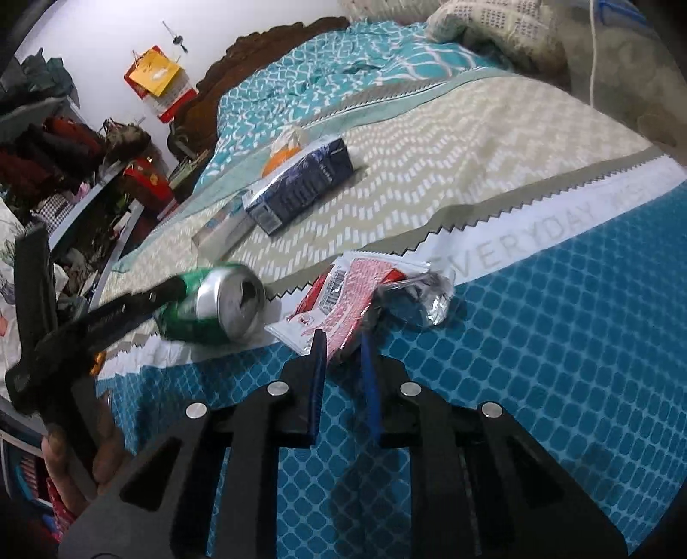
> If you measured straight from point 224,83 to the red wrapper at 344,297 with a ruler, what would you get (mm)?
A straight line from point 224,83 to the red wrapper at 344,297 would be 2235 mm long.
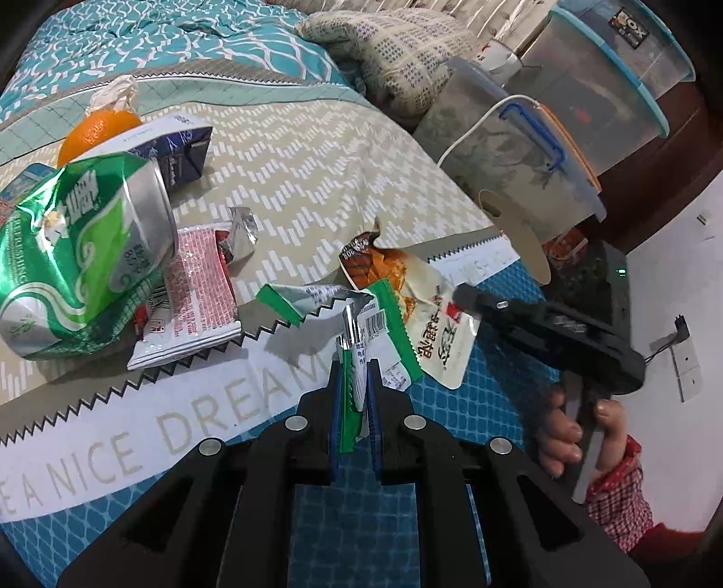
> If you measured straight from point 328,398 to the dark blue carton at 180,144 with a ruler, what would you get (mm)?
A straight line from point 328,398 to the dark blue carton at 180,144 would be 171 mm long.
